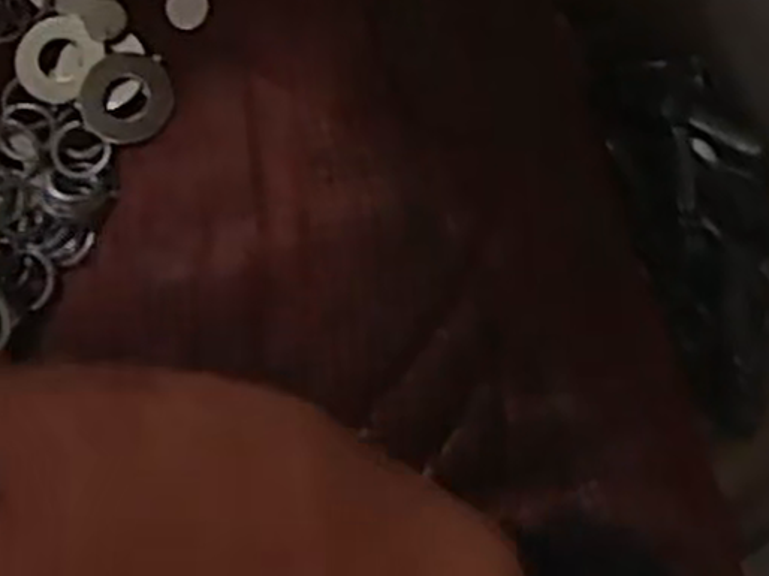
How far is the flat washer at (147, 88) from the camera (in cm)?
26.8
